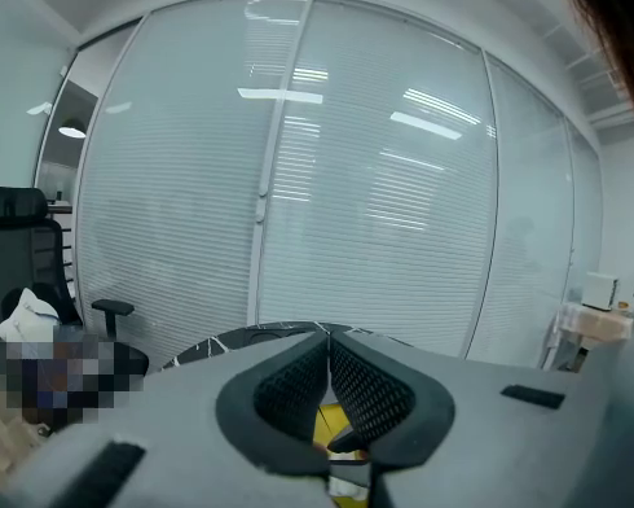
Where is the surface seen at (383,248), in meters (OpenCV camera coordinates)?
(0.263, -0.021, 0.744)

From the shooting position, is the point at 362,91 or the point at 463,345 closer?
the point at 362,91

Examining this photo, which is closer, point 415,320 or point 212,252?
point 212,252

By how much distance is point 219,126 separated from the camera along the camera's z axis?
2.116ft

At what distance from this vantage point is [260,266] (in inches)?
28.62

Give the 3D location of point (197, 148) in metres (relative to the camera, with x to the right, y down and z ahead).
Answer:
(-0.486, -0.414, 0.653)

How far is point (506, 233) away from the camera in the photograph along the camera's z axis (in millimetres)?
762

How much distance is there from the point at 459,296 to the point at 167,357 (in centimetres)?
143.4

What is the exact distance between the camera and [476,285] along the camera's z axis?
0.796 m

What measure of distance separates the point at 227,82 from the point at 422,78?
2.942 feet

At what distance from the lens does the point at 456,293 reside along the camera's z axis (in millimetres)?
794

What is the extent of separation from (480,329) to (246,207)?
51.19 inches

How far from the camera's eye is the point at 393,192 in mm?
715

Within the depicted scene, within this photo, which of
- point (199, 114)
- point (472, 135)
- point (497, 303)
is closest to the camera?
point (199, 114)

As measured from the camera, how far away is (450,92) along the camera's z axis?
0.653 m

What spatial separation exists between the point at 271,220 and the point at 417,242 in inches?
23.29

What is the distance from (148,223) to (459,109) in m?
1.533

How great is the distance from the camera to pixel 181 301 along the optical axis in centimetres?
73.9

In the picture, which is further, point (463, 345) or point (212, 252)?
point (463, 345)

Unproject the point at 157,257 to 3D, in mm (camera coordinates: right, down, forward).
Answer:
(-678, 25, 706)

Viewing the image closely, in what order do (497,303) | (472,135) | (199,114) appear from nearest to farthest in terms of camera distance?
1. (199,114)
2. (472,135)
3. (497,303)

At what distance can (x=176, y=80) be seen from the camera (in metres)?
0.589

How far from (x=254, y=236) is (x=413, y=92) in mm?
936
